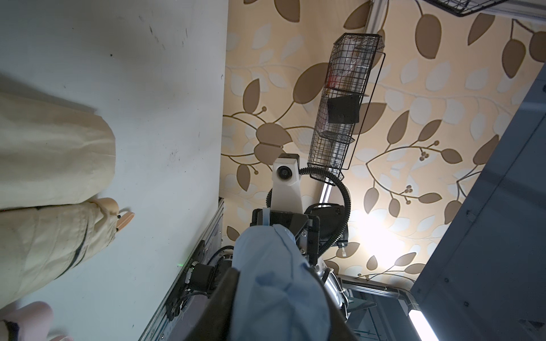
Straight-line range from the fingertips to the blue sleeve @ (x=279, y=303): 25 mm.
